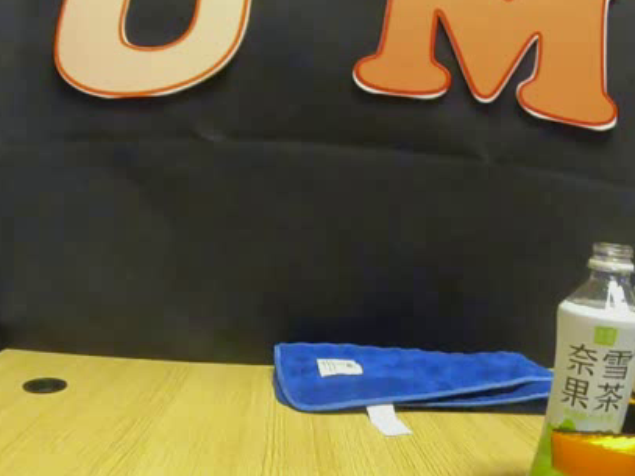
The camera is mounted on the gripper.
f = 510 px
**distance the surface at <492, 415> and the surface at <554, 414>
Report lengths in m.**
approximately 0.25 m

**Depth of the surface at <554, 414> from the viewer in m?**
approximately 0.26 m

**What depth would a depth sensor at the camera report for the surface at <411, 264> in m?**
approximately 0.62 m

